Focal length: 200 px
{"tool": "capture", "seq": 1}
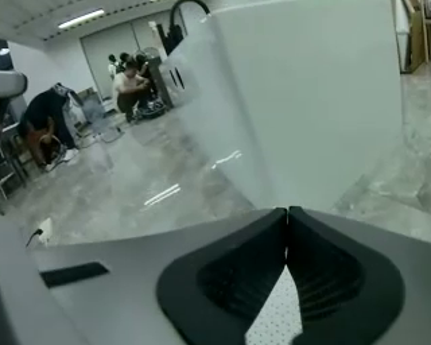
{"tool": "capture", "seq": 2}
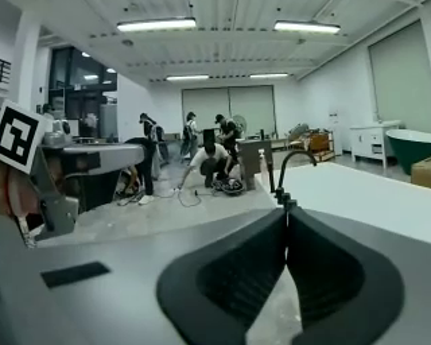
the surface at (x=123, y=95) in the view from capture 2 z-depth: 5.924 m
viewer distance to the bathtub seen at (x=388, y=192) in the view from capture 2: 0.838 m
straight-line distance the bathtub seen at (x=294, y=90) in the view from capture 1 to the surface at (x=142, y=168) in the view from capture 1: 1.324 m
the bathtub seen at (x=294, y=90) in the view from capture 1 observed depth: 0.369 m
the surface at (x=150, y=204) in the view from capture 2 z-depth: 3.352 m
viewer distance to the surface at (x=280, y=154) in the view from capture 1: 0.422 m
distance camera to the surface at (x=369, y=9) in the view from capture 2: 1.998 m
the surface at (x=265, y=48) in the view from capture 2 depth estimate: 4.047 m
